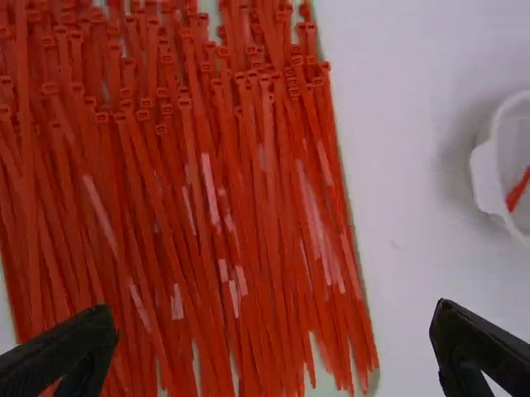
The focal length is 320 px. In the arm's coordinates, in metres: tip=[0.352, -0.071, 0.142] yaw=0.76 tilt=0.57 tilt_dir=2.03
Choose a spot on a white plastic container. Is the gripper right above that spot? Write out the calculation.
White plastic container: pixel (489, 165)
Spot straight below the gripper: (234, 263)
Offset right in the picture ≈ 0.210 m
Offset up in the picture ≈ 0.079 m
Picture right, in the arm's axes = (cos(yaw), sin(yaw)) = (cos(0.76), sin(0.76)) = (0.725, 0.689)
Picture up, in the arm's axes = (-sin(yaw), cos(yaw)) = (-0.689, 0.725)
Move = offset right × picture right + offset up × picture up = 0.210 × (0.725, 0.689) + 0.079 × (-0.689, 0.725) = (0.098, 0.202) m
New position = tip + move = (0.352, -0.071) + (0.098, 0.202) = (0.450, 0.131) m
Length of the move = √(0.098² + 0.202²) = 0.225 m
Lined up (within 0.02 m)? 0.225 ≥ 0.02, so no
